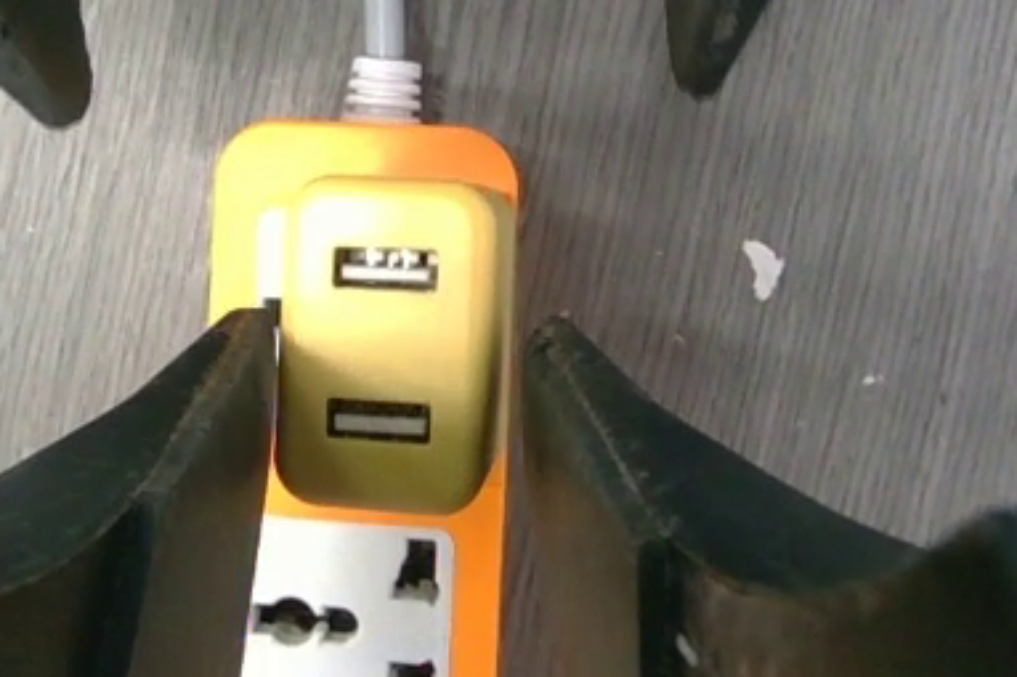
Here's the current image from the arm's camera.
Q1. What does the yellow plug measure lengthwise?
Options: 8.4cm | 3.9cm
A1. 3.9cm

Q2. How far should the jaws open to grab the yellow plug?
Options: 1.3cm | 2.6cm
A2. 2.6cm

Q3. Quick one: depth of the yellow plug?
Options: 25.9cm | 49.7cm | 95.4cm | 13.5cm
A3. 13.5cm

